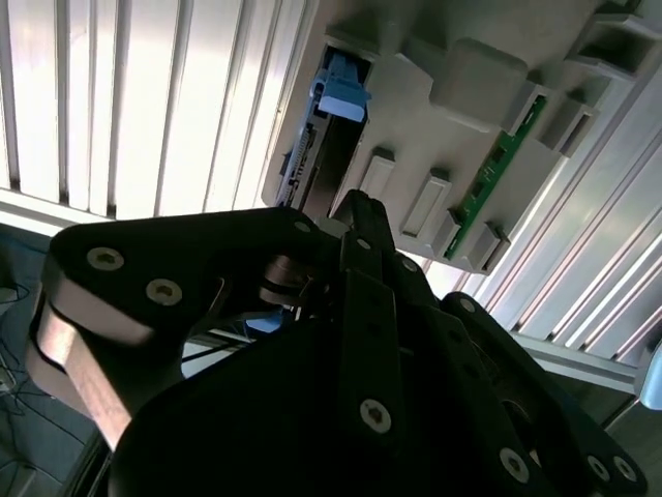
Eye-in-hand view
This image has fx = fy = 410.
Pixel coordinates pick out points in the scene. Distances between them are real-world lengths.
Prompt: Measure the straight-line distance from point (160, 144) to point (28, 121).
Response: 4.0in

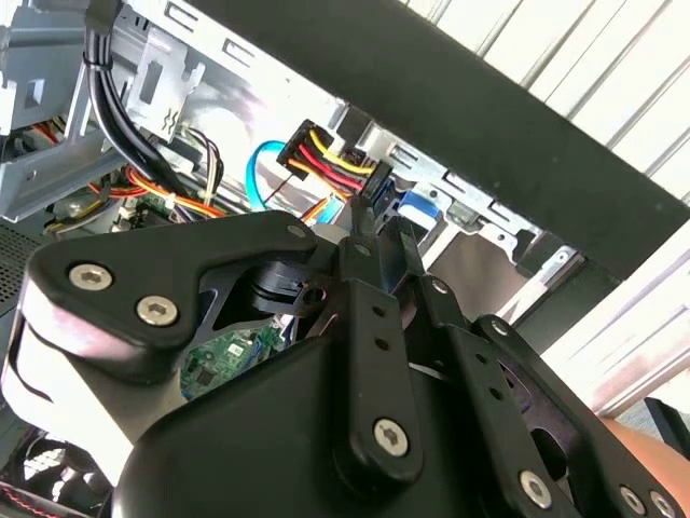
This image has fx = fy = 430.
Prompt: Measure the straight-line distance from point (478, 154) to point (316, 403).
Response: 4.6in

